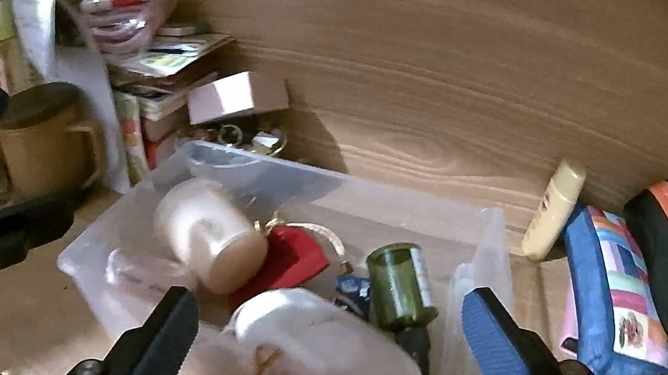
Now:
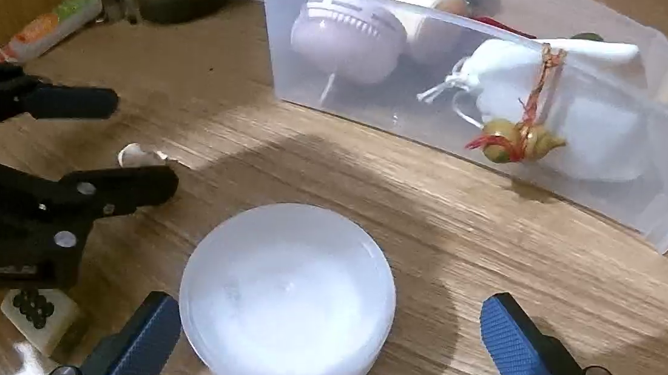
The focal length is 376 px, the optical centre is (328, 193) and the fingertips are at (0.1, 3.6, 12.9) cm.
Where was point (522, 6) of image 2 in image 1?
[338, 209]
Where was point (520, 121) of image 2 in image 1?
out of view
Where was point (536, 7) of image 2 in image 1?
[353, 207]
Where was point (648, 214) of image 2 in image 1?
out of view
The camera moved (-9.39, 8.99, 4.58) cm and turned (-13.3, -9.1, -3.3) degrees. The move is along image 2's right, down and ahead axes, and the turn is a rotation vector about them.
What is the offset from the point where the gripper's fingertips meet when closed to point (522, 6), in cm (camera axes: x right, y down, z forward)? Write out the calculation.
In image 1: (338, 209)
Lens distortion: too large to triangulate
Depth by eye ≈ 23.8 cm
Right of the camera ≈ 15.2 cm
Down from the camera ≈ -14.7 cm
Offset = (right, down, depth) - fingertips = (15.2, -14.7, 23.8) - (0.1, 3.6, 12.9) = (15.1, -18.3, 10.9) cm
Between the fingers? no
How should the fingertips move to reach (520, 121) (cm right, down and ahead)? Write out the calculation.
In image 1: out of view, so can't triangulate
Depth by eye ≈ 14.7 cm
Right of the camera ≈ 8.4 cm
Down from the camera ≈ -3.2 cm
Offset = (right, down, depth) - fingertips = (8.4, -3.2, 14.7) - (0.1, 3.6, 12.9) = (8.3, -6.8, 1.8) cm
Between the fingers? no
